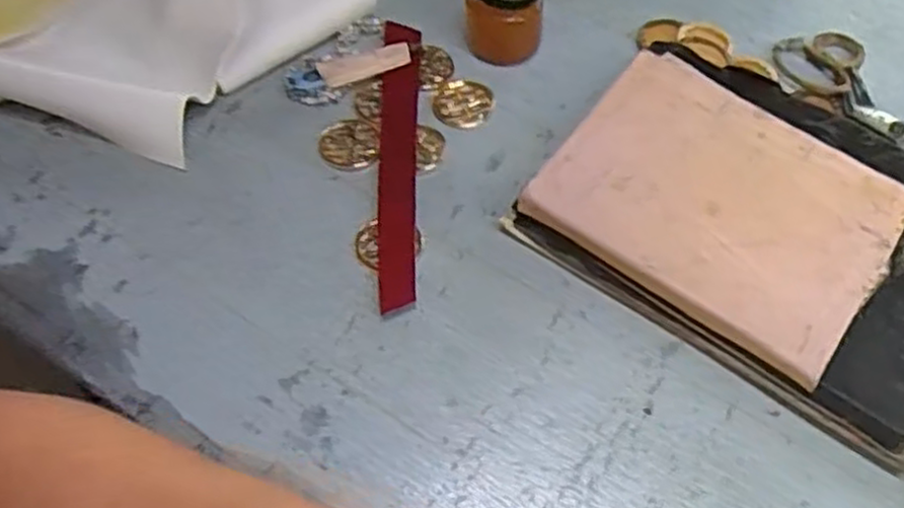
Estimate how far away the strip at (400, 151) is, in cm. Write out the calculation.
Edge pixels: (400, 23), (394, 314)
True size ≈ 21.5 cm
Size in the image = √((400 − 394)² + (314 − 23)²) = 291 px
Focal length ≈ 760 px
Depth = focal length × true size / size in the image = 760 × 21.5 / 291 = 56.2 cm
